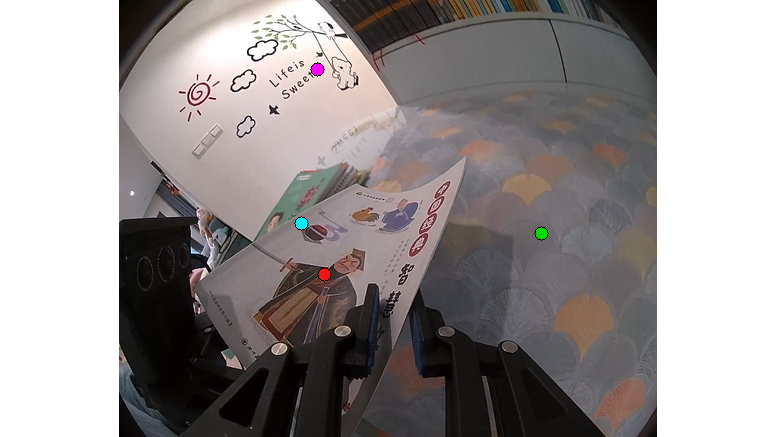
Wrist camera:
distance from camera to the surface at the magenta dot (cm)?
133.5 centimetres.
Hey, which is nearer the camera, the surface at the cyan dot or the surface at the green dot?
The surface at the green dot.
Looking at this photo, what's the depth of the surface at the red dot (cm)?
15.1 centimetres.
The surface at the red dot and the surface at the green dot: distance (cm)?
18.6 centimetres.
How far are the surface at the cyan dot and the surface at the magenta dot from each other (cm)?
196.1 centimetres.
